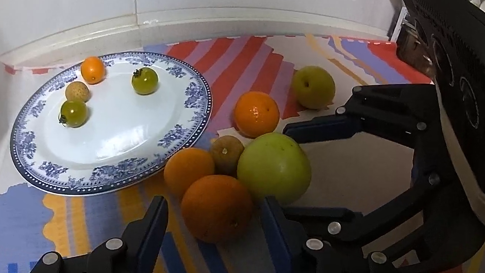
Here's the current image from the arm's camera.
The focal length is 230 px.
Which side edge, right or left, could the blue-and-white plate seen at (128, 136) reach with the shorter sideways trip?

Left

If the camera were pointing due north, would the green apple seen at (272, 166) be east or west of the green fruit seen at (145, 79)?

East

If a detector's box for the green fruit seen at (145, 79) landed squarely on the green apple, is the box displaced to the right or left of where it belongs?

Right

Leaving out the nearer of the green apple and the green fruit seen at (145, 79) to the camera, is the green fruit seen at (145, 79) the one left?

Yes

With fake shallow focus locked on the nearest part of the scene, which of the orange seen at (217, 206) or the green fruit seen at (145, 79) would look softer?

The green fruit

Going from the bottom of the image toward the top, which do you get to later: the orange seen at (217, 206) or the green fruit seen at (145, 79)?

The green fruit

